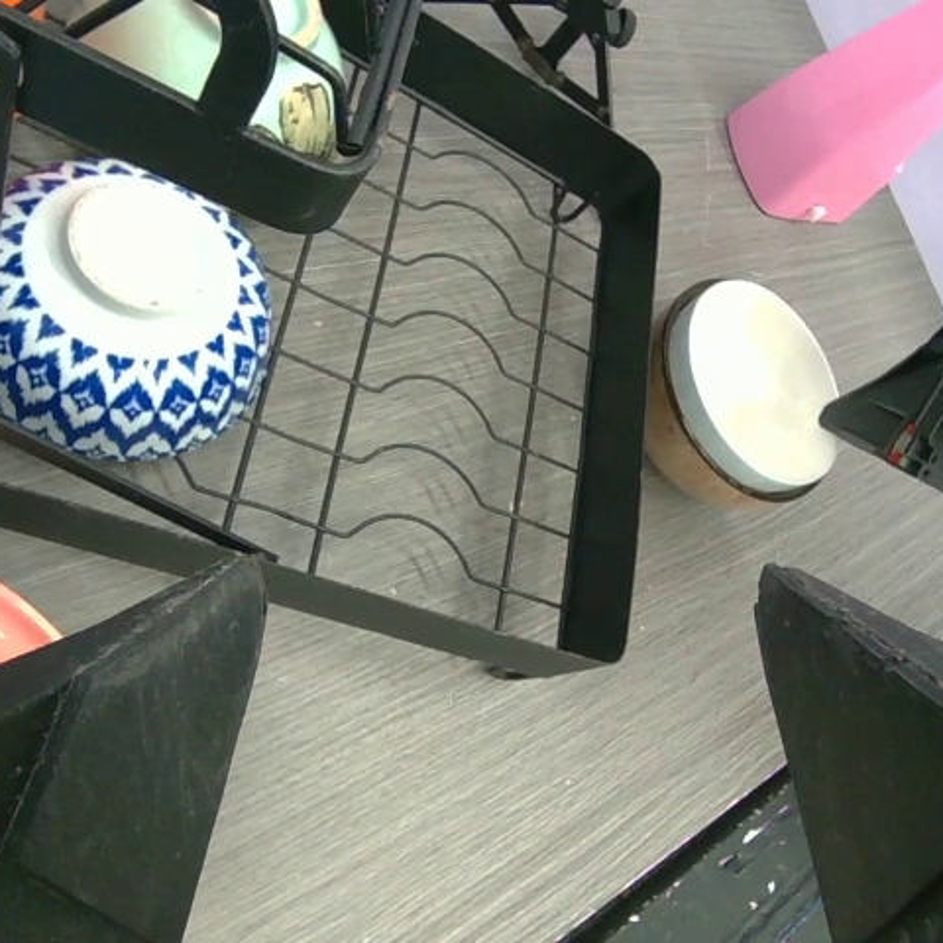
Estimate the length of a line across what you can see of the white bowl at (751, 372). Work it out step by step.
Physical size ≈ 11.7 cm
Edge pixels: (718, 281), (787, 490)
Size in the image = √((787 − 718)² + (490 − 281)²) = 220 px
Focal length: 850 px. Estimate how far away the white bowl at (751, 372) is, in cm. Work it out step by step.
Depth = focal length × physical size ÷ size in the image = 850 × 11.7 ÷ 220 = 45.2 cm
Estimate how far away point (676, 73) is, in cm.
62.5
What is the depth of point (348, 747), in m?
0.353
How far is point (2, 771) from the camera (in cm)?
7.5
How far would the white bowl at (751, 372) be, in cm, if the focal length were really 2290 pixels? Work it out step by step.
Depth = focal length × physical size ÷ size in the image = 2290 × 11.7 ÷ 220 = 121.8 cm
